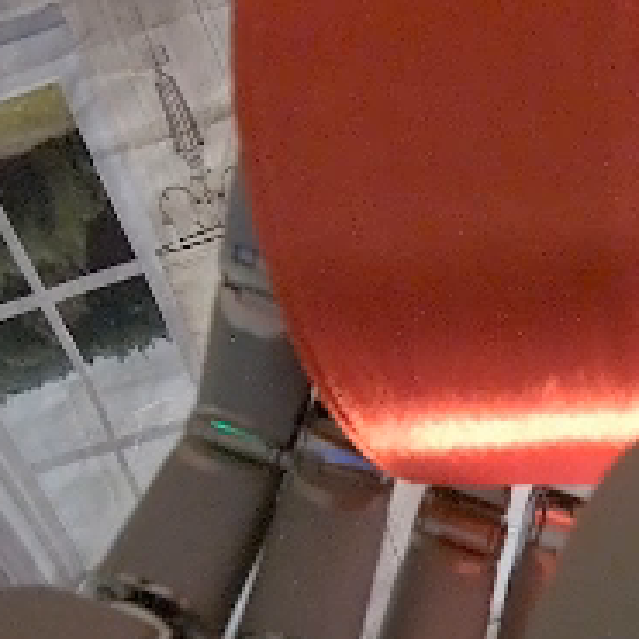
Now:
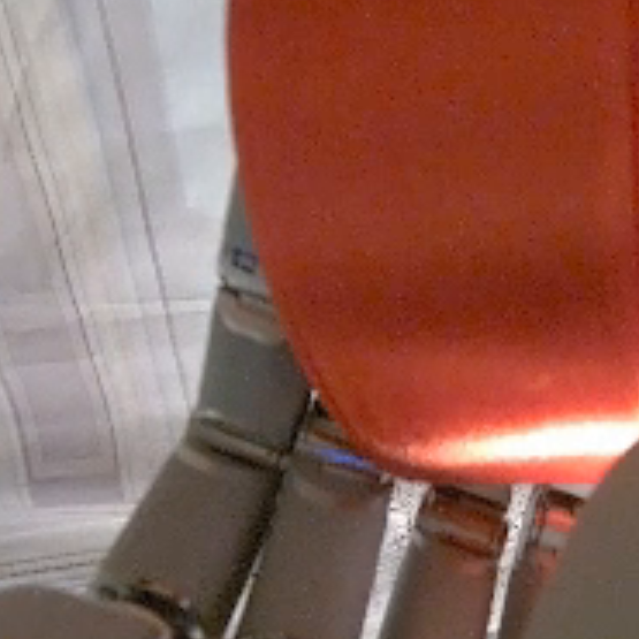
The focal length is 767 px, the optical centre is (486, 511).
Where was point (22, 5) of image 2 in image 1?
hidden
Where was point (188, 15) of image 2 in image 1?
hidden
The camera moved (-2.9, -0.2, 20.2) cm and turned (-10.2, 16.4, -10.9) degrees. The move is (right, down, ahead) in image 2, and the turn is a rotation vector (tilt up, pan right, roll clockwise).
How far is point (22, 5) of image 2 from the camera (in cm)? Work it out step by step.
In image 1: hidden, so can't triangulate
Depth by eye ~ 38.4 cm
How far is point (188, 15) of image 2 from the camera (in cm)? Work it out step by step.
In image 1: hidden, so can't triangulate
Depth by eye ~ 39.9 cm
